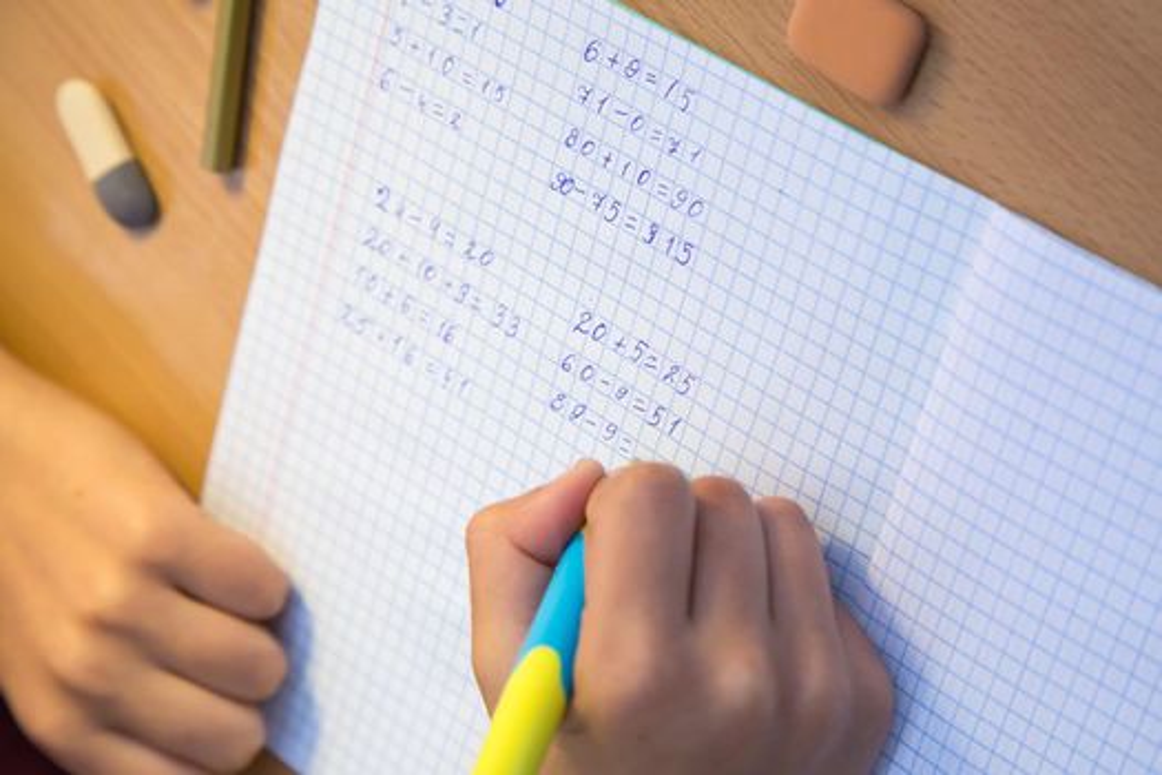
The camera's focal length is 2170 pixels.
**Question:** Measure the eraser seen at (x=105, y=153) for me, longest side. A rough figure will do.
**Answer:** 4 centimetres

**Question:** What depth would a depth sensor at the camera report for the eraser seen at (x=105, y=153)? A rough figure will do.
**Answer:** 55 centimetres

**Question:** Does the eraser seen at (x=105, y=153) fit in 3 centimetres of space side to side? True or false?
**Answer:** true

